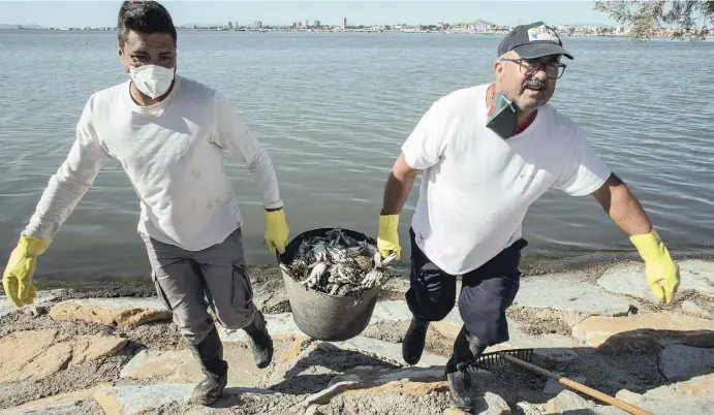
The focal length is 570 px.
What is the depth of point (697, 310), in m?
4.76
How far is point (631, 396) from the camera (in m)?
3.35
